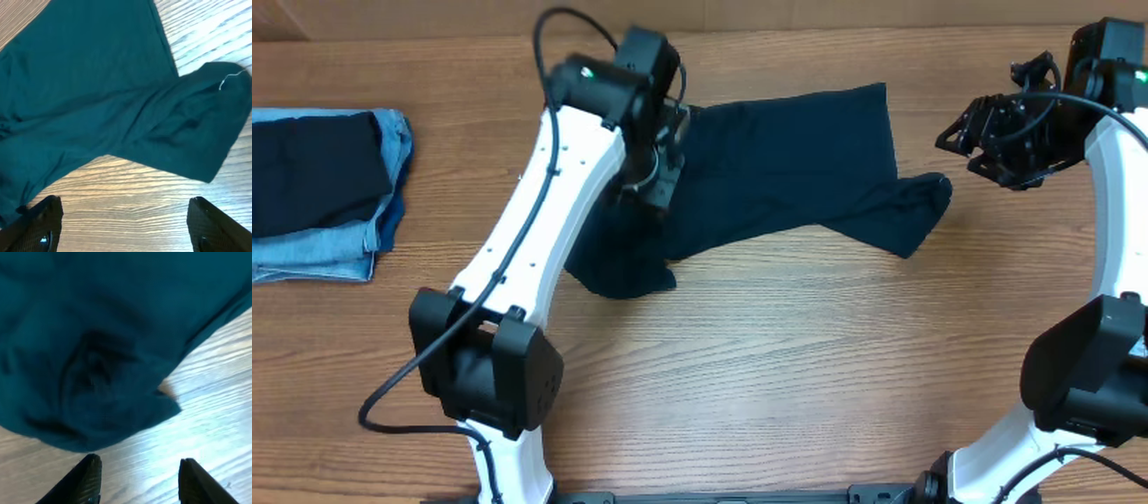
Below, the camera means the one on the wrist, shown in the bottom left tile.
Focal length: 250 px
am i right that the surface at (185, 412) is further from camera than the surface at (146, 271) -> yes
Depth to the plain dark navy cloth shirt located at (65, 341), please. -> The plain dark navy cloth shirt located at (65, 341) lies at roughly 22.8 centimeters from the camera.
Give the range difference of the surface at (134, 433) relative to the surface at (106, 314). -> The difference in camera distance, the surface at (134, 433) minus the surface at (106, 314), is 3.9 centimeters.
